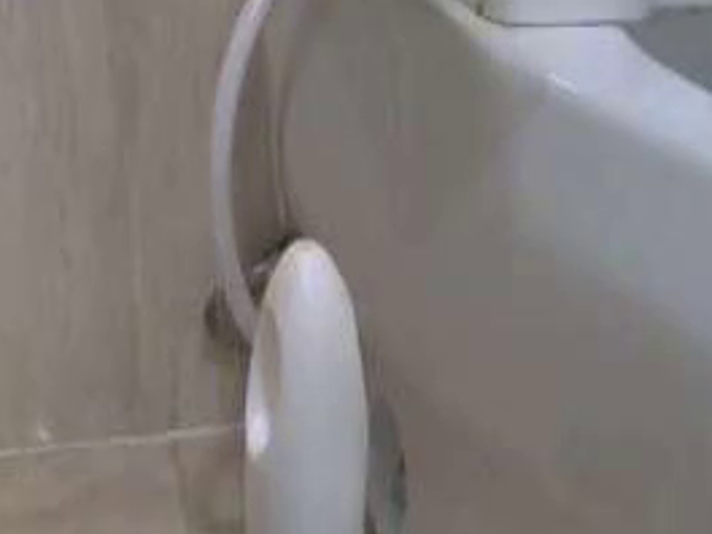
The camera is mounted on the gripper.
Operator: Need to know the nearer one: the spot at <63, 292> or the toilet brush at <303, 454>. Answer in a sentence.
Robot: Weighing the spot at <63, 292> against the toilet brush at <303, 454> for camera distance, the nearer is the toilet brush at <303, 454>.
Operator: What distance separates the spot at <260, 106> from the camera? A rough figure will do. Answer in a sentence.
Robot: The distance between the lens and the spot at <260, 106> is 0.74 meters.
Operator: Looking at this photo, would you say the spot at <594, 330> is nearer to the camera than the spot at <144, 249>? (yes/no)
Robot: Yes.
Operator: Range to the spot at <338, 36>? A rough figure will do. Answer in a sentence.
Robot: Seen from the camera, the spot at <338, 36> lies at a depth of 0.58 meters.
